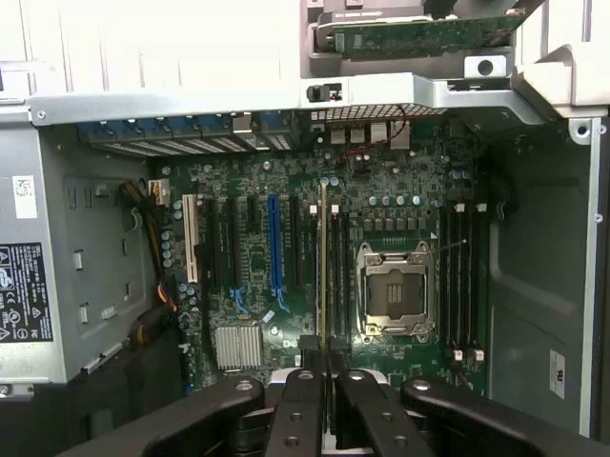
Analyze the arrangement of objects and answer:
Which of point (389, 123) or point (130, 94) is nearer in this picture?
point (130, 94)

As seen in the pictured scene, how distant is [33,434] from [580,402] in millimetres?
348

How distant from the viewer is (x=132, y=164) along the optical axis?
341mm

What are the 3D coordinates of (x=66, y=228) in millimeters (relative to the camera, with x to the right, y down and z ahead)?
(-158, -3, 248)

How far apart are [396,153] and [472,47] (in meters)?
0.11

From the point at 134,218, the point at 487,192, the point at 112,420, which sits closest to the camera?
the point at 112,420

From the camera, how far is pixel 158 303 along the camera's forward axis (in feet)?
1.24

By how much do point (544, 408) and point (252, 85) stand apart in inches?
12.30

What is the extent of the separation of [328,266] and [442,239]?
0.375 feet

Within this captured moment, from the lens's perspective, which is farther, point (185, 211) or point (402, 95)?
point (185, 211)

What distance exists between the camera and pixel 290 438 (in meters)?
0.07

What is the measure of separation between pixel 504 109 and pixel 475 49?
13.7 cm

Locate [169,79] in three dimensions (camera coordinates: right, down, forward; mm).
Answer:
(-137, -157, 380)

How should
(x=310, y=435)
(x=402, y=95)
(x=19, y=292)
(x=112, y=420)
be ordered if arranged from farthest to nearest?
(x=112, y=420) > (x=19, y=292) > (x=402, y=95) > (x=310, y=435)

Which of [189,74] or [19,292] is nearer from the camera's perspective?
[19,292]

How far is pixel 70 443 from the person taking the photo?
24.4cm

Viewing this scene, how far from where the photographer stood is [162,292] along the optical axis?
1.152 ft

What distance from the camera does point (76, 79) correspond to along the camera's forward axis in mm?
384

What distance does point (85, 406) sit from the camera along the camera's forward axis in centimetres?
24.8

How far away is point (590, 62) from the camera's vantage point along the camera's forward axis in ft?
0.67

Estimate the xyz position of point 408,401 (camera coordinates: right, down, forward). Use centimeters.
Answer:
(2.7, 4.4, 9.8)

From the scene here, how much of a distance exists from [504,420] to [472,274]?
0.31 metres

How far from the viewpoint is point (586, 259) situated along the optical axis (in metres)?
0.22
